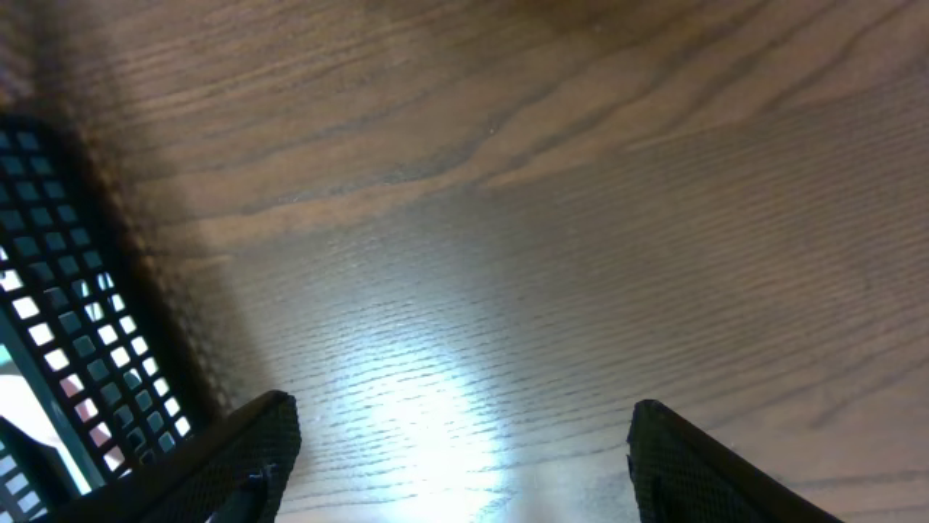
Query: How far are you from the black basket at (92, 340)? Measure from the fingertips.
a: 0.21 meters b: 0.06 meters c: 0.11 meters
Result: a
